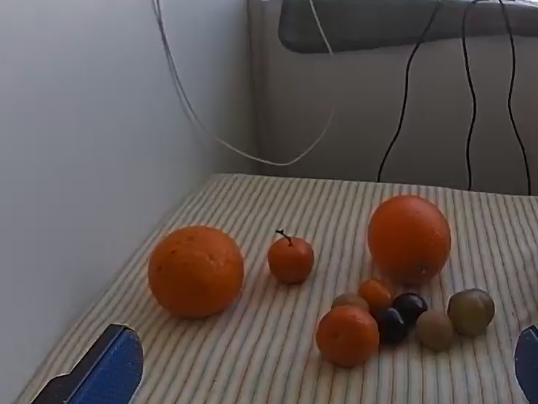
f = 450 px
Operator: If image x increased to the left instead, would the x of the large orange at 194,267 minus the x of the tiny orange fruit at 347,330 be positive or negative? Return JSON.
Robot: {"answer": "positive"}
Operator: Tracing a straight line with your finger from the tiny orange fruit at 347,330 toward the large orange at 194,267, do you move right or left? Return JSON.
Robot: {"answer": "left"}
